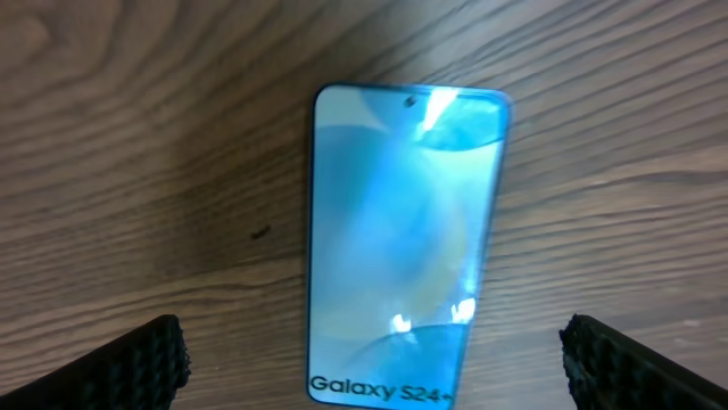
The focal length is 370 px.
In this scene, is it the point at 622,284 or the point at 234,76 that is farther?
the point at 622,284

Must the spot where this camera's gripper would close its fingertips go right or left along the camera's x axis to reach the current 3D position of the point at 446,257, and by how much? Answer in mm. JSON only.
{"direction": "right", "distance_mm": 35}

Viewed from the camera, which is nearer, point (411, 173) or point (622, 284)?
point (411, 173)

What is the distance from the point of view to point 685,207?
153mm

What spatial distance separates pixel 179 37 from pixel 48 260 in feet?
0.42

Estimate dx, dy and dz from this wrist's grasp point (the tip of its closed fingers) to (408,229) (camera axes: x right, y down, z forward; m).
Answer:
(0.019, -0.024, 0.058)

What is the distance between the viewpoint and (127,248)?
0.571 feet

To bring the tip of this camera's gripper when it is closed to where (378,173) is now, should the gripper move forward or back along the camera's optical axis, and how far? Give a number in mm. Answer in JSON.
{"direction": "forward", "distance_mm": 51}

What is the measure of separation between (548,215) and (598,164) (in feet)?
0.09

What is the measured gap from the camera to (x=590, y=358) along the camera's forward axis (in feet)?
0.27

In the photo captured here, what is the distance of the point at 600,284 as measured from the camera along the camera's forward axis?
0.17 m

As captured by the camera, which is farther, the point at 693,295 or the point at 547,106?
the point at 693,295

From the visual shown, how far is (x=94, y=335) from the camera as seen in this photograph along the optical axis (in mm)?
193

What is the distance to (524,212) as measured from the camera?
15.7cm

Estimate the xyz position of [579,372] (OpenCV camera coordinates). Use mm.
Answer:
(51, 40, 88)

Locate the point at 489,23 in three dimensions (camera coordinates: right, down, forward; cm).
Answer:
(4.5, -6.6, 13.4)

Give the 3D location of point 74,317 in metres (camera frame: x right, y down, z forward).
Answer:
(-0.151, 0.058, 0.190)

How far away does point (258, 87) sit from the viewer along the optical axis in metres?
0.15

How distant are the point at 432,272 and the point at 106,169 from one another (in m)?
0.15

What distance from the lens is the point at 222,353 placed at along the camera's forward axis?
7.54 inches

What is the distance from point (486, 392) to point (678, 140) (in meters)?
0.14

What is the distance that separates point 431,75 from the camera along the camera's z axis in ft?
0.46

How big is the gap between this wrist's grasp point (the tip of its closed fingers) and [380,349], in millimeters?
87

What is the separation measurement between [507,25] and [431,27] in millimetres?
28
